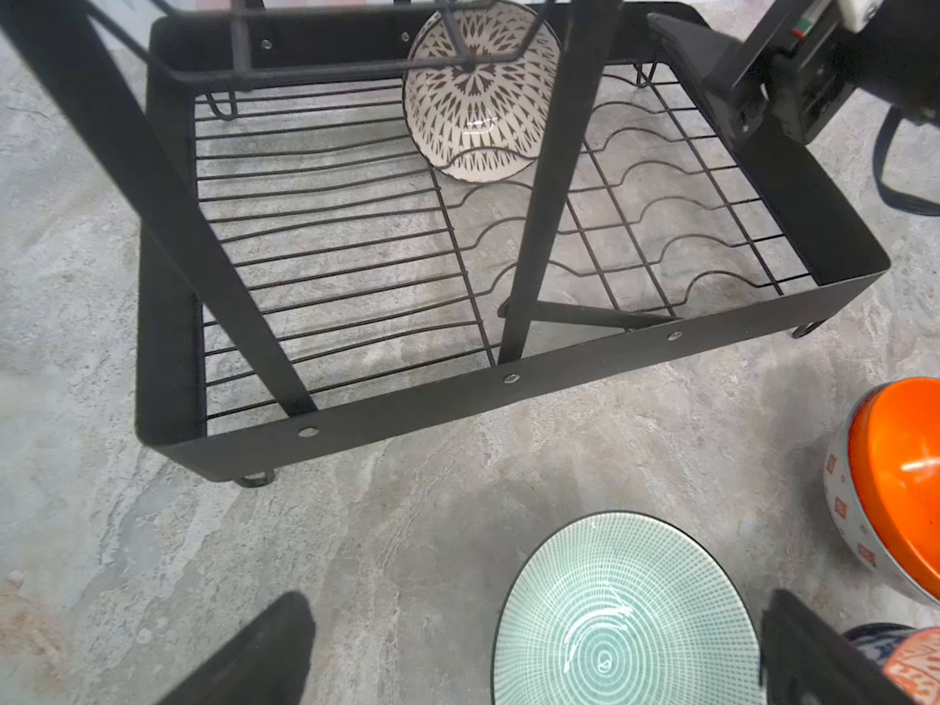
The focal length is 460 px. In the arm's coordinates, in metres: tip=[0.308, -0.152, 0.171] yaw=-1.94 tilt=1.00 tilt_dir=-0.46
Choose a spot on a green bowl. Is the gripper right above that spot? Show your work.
Green bowl: pixel (624, 641)
Spot straight below the gripper: (498, 629)
Error right in the picture ≈ 0.065 m
Error up in the picture ≈ -0.005 m
Picture right, in the arm's axes = (cos(yaw), sin(yaw)) = (cos(-1.94), sin(-1.94)) = (-0.361, -0.933)
Picture up, in the arm's axes = (-sin(yaw), cos(yaw)) = (0.933, -0.361)
Move = error right × picture right + error up × picture up = 0.065 × (-0.361, -0.933) + (-0.005) × (0.933, -0.361) = (-0.028, -0.059) m
Goal = tip + move = (0.308, -0.152) + (-0.028, -0.059) = (0.280, -0.211) m
Distance to move = √((-0.028)² + (-0.059)²) = 0.065 m
Lined up (within 0.02 m)? 0.065 ≥ 0.02, so no
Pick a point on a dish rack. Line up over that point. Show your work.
Dish rack: pixel (531, 384)
Spot straight below the gripper: (498, 629)
Error right in the picture ≈ 0.016 m
Error up in the picture ≈ 0.108 m
Picture right, in the arm's axes = (cos(yaw), sin(yaw)) = (cos(-1.94), sin(-1.94)) = (-0.361, -0.933)
Picture up, in the arm's axes = (-sin(yaw), cos(yaw)) = (0.933, -0.361)
Move = error right × picture right + error up × picture up = 0.016 × (-0.361, -0.933) + 0.108 × (0.933, -0.361) = (0.095, -0.054) m
Goal = tip + move = (0.308, -0.152) + (0.095, -0.054) = (0.403, -0.206) m
Distance to move = √(0.095² + (-0.054)²) = 0.109 m
Lined up before moving (within 0.02 m)? 0.109 ≥ 0.02, so no
